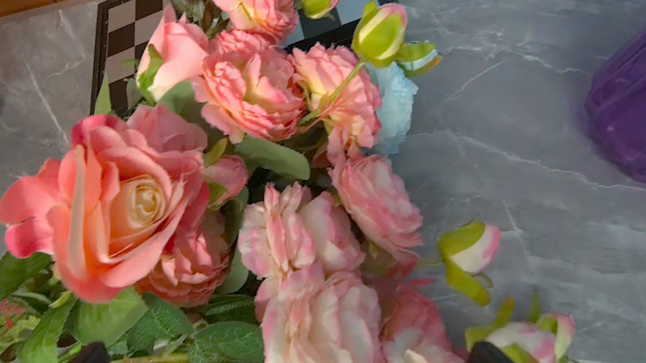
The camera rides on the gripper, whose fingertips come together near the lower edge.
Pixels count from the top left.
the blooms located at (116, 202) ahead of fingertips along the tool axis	64 millimeters
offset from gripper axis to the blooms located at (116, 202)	left 72 millimeters and up 3 millimeters
